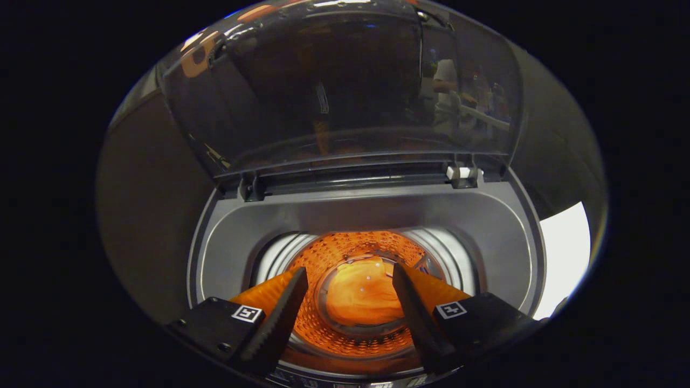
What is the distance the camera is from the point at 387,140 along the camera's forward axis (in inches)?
8.02

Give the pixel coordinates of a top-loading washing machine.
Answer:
(485,237)

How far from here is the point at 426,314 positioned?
67mm

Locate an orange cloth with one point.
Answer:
[358,293]

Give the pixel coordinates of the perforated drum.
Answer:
(345, 250)

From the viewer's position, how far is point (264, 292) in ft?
0.307

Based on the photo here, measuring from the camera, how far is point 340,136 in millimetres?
205

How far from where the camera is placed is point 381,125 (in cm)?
18.9

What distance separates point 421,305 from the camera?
78 mm

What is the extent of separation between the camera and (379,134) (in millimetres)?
199

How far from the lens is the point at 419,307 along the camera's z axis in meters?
0.077
